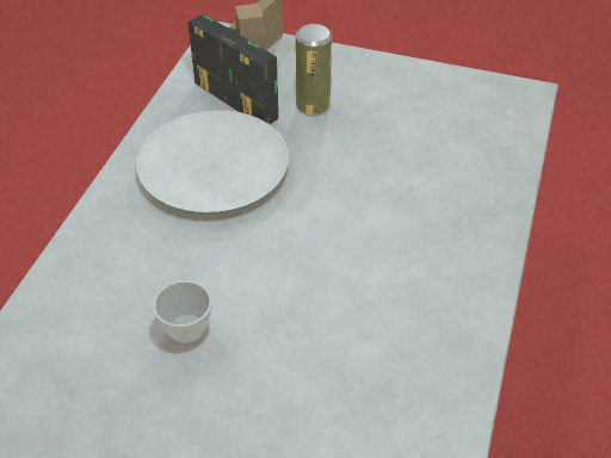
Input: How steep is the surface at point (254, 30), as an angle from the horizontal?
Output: ~90°
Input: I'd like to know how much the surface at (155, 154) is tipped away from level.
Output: ~26°
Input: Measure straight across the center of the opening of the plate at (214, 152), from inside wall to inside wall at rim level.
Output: ~21.2 centimetres
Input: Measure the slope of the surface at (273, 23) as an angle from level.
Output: ~90°
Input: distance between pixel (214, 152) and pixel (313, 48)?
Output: ~20.8 centimetres
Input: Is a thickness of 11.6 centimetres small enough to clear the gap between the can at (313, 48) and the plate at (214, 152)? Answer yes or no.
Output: no
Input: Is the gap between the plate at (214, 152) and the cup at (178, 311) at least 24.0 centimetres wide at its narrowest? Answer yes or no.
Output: no
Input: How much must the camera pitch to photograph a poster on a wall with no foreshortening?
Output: ~47°
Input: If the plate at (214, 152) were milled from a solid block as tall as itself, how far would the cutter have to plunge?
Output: ~2.1 centimetres
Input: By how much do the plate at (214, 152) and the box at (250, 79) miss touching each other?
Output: ~0.7 centimetres
